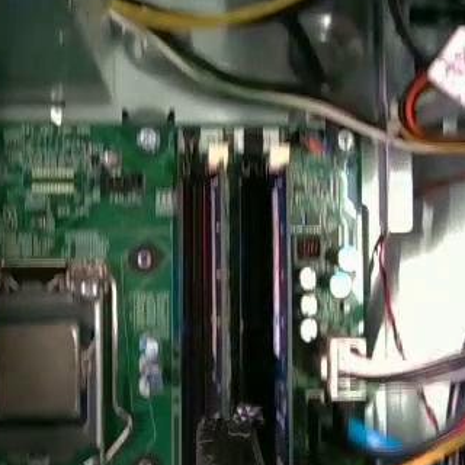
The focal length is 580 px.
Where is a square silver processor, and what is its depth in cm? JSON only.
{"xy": [37, 355], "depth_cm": 20.1}
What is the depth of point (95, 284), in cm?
20.6
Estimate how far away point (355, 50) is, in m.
0.226
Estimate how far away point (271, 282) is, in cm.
19.9
